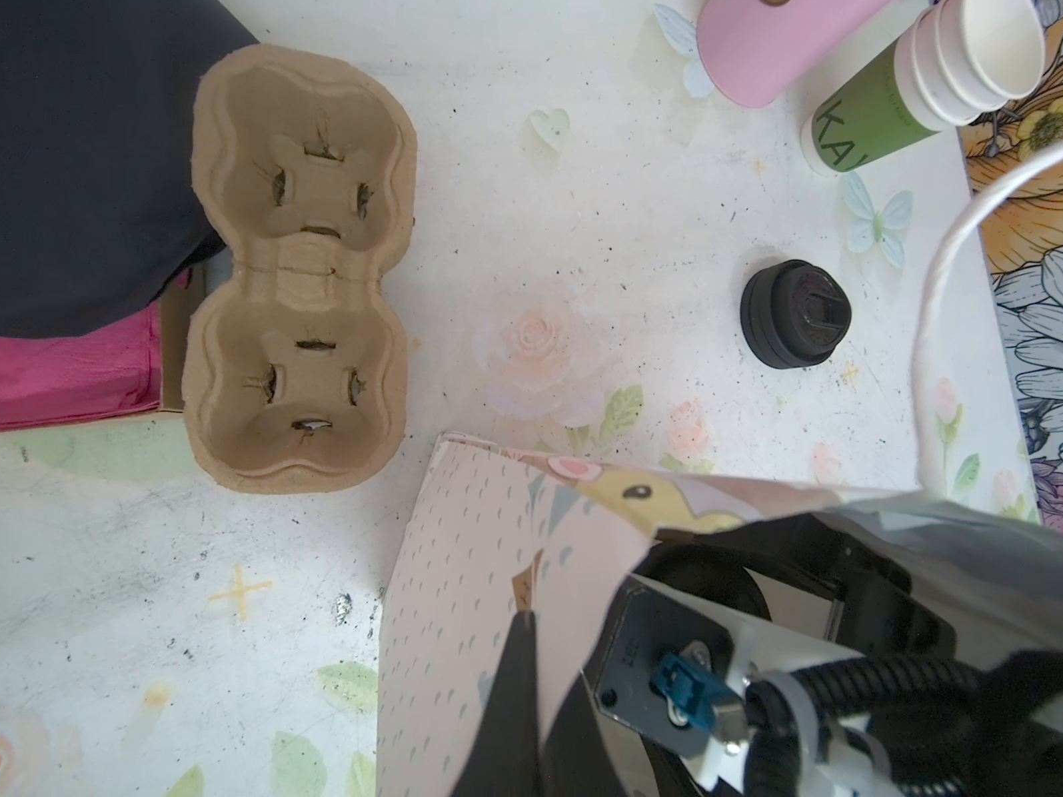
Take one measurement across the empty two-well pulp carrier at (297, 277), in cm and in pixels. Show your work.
Real span ≈ 21.6 cm
Edge pixels: (289, 493), (307, 53)
Span in the image = √((307 - 289)² + (493 - 53)²) = 440 px
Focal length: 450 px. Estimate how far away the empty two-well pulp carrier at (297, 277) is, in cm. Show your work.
Depth = focal length · real span / span in the image = 450 · 21.6 / 440 = 22.1 cm
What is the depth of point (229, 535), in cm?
27.3
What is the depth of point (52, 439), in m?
0.249
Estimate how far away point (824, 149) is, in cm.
42.4
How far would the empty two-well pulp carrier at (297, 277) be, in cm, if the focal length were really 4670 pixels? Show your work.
Depth = focal length · real span / span in the image = 4670 · 21.6 / 440 = 229.3 cm
